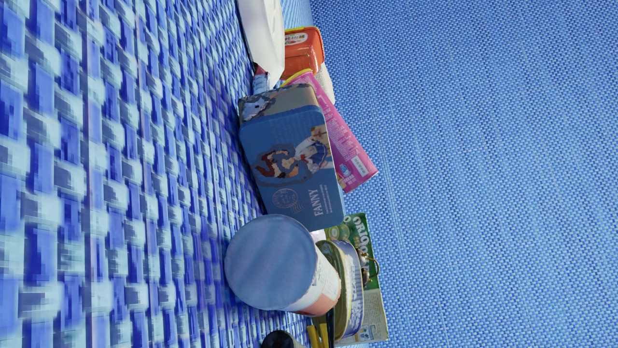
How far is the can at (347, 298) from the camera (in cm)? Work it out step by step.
Edge pixels: (335, 240), (353, 334)
Physical size across the view ≈ 14.5 cm
Size in pixels = √((353 - 335)² + (334 - 240)²) = 96 px
Focal length ≈ 440 px
Distance from the camera = focal length · physical size / size in pixels = 440 · 14.5 / 96 = 66.5 cm
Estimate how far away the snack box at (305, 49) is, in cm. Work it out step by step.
Edge pixels: (285, 30), (285, 79)
Physical size across the view ≈ 8.9 cm
Size in pixels = 79 - 30 = 49 px
Distance from the camera = focal length · physical size / size in pixels = 440 · 8.9 / 49 = 79.9 cm
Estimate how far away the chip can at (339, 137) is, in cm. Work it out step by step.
Edge pixels: (291, 75), (363, 183)
Physical size across the view ≈ 21.8 cm
Size in pixels = √((363 - 291)² + (183 - 75)²) = 130 px
Distance from the camera = focal length · physical size / size in pixels = 440 · 21.8 / 130 = 73.8 cm
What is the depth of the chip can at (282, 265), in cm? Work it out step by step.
Edge pixels: (224, 269), (336, 270)
Physical size across the view ≈ 10.8 cm
Size in pixels = √((336 - 224)² + (270 - 269)²) = 112 px
Distance from the camera = focal length · physical size / size in pixels = 440 · 10.8 / 112 = 42.4 cm
